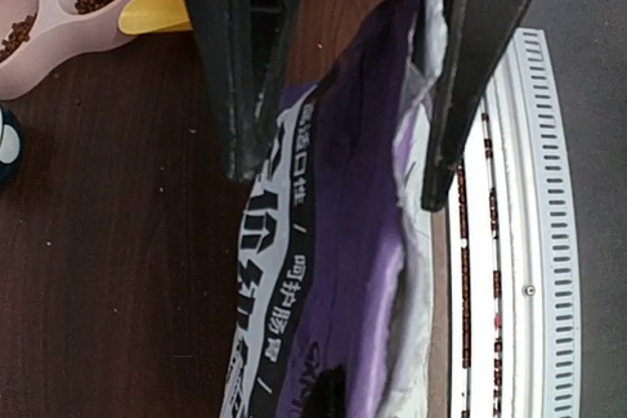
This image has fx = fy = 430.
Determine if the yellow scoop located at [159, 9] is positioned left of the end effector.
Options: Yes | No
Yes
What's the vertical misalignment between the gripper heading and the yellow scoop located at [159, 9], seen in the wrist cam?
Options: down by 6.8 cm | up by 6.8 cm
up by 6.8 cm
Guess how far the yellow scoop located at [159, 9] is from the lens.
Options: 41.3 cm | 81.9 cm
41.3 cm
